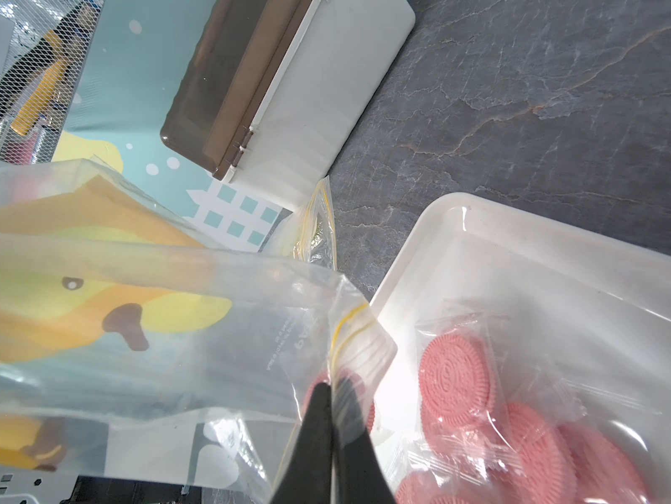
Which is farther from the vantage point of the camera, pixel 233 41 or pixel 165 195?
pixel 165 195

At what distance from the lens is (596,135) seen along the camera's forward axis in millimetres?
180

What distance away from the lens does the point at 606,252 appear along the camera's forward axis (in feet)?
0.47

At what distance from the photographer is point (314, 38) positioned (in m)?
0.34

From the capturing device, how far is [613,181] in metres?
0.17

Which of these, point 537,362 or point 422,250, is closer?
point 537,362

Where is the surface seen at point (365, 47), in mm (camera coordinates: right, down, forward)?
(39, -252, 366)

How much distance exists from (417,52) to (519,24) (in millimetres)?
136

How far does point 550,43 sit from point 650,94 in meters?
0.09

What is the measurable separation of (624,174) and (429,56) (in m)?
0.26

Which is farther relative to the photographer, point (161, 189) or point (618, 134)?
point (161, 189)

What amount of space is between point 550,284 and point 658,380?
0.06 metres

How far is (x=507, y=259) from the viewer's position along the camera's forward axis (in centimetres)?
19.2

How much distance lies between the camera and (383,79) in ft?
1.34

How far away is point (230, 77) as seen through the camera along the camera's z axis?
0.34m

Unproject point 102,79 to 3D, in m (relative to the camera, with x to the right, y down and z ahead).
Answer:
(-0.361, -0.249, 0.420)

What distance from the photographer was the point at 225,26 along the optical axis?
316mm

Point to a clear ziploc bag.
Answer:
(213,358)
